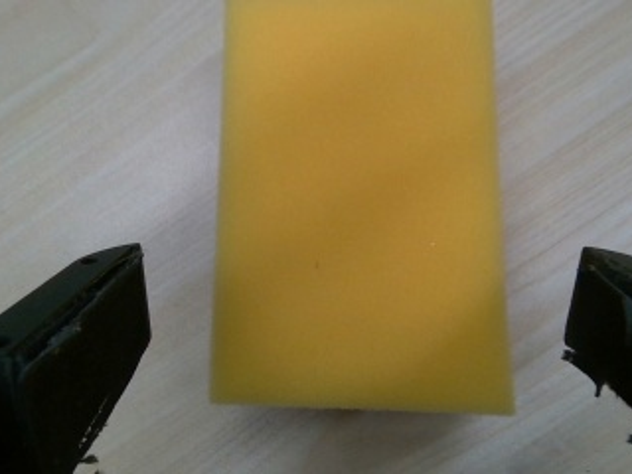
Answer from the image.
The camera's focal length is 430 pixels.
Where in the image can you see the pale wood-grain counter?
(48, 127)
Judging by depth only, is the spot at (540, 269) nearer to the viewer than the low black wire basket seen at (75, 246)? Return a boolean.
No low black wire basket in this image.
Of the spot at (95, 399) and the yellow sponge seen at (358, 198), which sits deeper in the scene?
The yellow sponge seen at (358, 198).
